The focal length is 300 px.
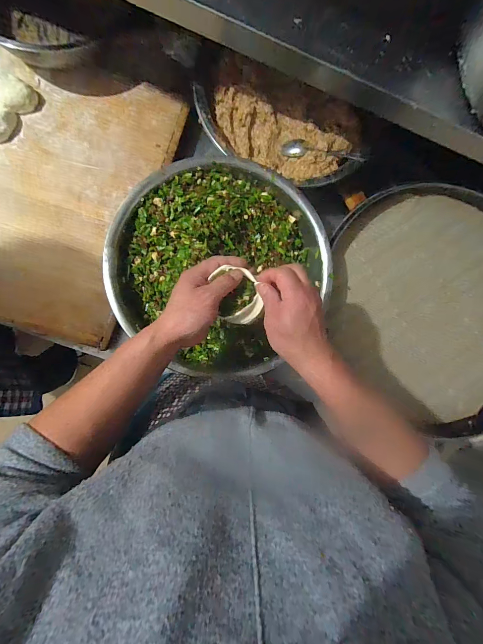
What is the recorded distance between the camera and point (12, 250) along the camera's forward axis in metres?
0.58

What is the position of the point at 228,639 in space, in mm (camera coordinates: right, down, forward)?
(-7, 176, 165)

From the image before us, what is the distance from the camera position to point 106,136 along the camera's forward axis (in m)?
0.60

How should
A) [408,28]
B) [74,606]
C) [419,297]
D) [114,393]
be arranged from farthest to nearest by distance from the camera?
[419,297] → [408,28] → [114,393] → [74,606]

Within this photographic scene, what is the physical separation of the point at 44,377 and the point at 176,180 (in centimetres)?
59.3

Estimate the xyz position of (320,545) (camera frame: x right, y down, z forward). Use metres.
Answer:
(0.058, 0.166, 0.221)

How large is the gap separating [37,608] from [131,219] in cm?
50.4

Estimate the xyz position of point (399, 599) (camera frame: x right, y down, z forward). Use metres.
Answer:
(0.102, 0.179, 0.192)

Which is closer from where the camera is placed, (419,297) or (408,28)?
(408,28)

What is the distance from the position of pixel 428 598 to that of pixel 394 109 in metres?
0.61

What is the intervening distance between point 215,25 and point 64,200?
0.42m

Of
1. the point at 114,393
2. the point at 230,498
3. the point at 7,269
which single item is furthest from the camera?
the point at 7,269

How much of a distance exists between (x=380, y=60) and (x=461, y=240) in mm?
390

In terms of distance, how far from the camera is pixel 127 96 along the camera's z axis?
60.9 cm

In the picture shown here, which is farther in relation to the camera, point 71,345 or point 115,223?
point 71,345

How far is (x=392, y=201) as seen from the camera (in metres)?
0.62

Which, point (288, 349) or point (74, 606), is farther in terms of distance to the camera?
point (288, 349)

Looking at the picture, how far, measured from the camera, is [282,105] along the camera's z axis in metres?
0.60

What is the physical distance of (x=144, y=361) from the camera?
1.142 feet

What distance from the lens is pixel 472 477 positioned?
0.62 m

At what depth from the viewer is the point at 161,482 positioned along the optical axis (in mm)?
249

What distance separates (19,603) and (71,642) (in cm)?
3.8

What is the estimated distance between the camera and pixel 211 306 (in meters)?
0.36
